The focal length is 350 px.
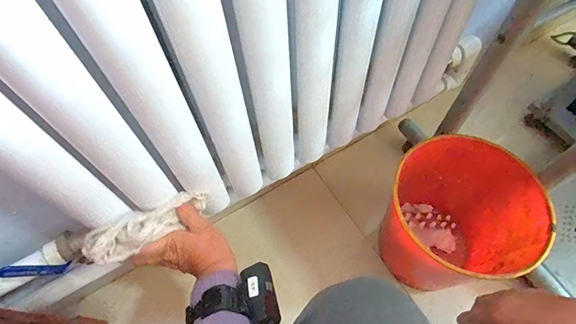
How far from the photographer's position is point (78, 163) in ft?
1.128

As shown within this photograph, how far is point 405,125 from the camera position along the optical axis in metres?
0.831

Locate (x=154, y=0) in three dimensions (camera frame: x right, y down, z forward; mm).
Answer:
(-99, -120, 261)

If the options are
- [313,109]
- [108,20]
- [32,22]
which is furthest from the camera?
[313,109]

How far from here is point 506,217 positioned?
0.627 metres

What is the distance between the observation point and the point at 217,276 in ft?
1.446

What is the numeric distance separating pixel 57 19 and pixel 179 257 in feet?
1.033

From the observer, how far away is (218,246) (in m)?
0.467

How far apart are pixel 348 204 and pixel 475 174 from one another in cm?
27.1

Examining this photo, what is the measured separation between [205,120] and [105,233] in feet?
0.588

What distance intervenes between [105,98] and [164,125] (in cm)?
6.9

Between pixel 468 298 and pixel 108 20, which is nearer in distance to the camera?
pixel 108 20

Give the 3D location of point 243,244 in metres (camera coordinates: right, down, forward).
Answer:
(-0.096, 0.181, 0.768)

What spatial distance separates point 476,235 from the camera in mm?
695

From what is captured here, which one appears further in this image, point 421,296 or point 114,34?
point 421,296

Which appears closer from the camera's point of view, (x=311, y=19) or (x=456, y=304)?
(x=311, y=19)

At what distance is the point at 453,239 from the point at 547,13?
1.444 ft

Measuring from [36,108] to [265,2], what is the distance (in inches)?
8.15

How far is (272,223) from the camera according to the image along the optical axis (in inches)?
31.46

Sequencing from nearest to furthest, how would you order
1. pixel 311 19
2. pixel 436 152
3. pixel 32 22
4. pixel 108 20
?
pixel 32 22
pixel 108 20
pixel 311 19
pixel 436 152

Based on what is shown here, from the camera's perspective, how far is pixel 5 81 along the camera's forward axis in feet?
0.811

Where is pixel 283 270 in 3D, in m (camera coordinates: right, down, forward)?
(-0.009, 0.235, 0.759)

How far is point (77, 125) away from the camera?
12.17 inches
